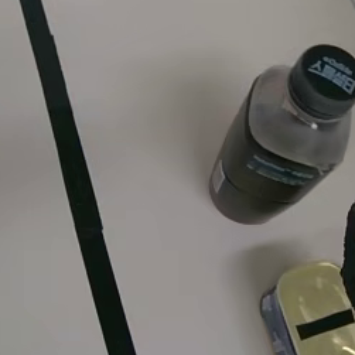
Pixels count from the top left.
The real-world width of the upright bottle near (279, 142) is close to 7.0 cm.
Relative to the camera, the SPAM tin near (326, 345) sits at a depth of 36.5 cm.
